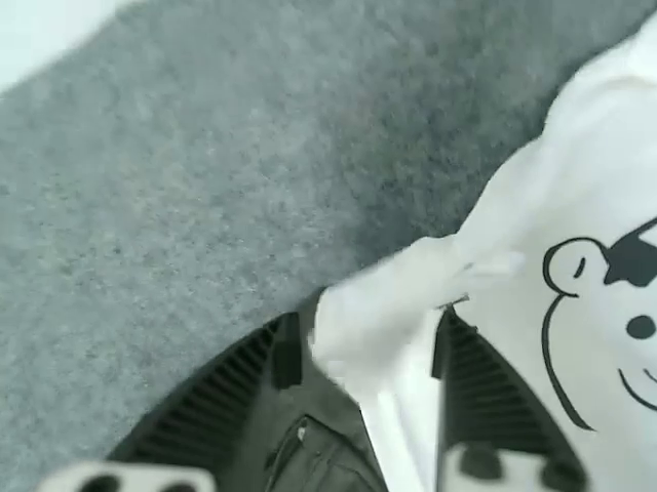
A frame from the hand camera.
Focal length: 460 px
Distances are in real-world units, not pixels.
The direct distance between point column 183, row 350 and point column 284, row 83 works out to 6 inches.
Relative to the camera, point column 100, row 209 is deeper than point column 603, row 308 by 3 inches.
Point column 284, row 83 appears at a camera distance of 10 inches.
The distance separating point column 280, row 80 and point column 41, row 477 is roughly 10 inches.
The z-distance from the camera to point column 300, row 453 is 9 inches.
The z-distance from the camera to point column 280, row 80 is 10 inches.
